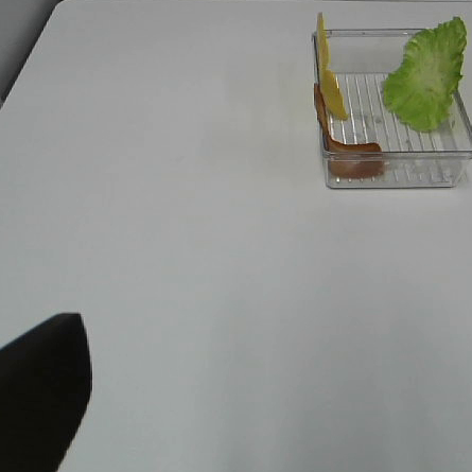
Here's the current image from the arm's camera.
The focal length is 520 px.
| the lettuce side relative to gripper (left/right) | right |
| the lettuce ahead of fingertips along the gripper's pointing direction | 17 inches |
